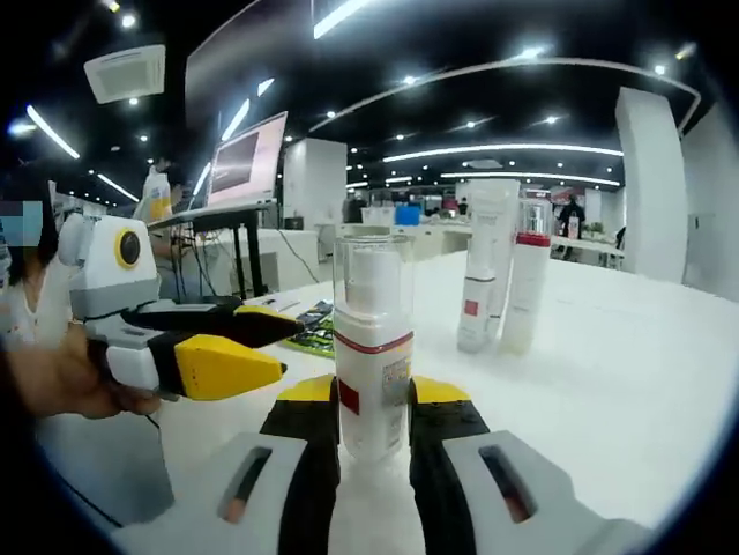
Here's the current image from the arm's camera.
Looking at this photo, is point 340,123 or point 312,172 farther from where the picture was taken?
point 312,172

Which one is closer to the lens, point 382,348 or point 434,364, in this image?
point 382,348

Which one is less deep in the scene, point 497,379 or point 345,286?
point 345,286

